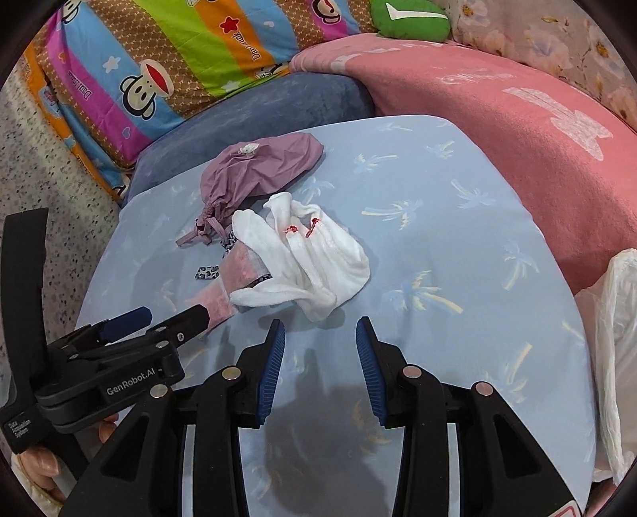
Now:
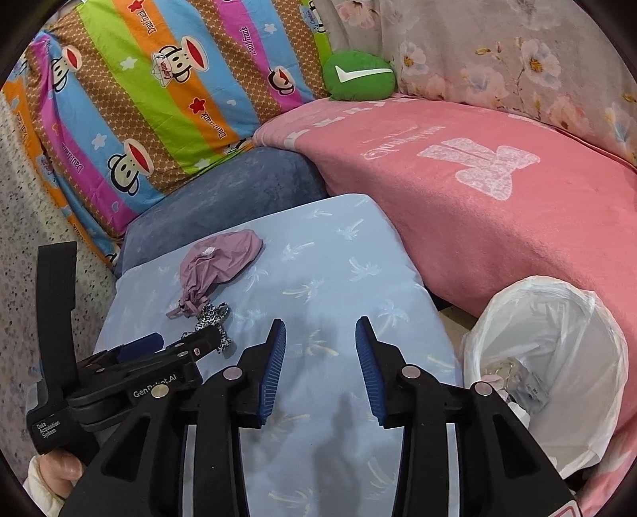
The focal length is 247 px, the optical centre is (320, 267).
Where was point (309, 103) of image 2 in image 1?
[355, 35]
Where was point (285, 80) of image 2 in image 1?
[330, 8]
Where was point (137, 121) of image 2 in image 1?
[157, 41]
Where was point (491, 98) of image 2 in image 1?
[553, 66]
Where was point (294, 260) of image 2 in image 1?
[372, 173]
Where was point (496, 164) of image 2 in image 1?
[580, 125]
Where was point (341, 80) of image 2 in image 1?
[392, 17]
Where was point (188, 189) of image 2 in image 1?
[213, 112]
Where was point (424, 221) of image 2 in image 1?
[513, 162]
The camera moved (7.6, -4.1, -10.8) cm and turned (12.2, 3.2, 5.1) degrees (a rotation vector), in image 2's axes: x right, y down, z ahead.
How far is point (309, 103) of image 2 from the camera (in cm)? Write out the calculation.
Match in image 1: (355, 35)
Lens distortion: too large to triangulate
Depth: about 98.8 cm
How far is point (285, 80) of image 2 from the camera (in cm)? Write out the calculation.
Match in image 1: (330, 8)
Lens distortion: too large to triangulate
Depth: about 85.8 cm
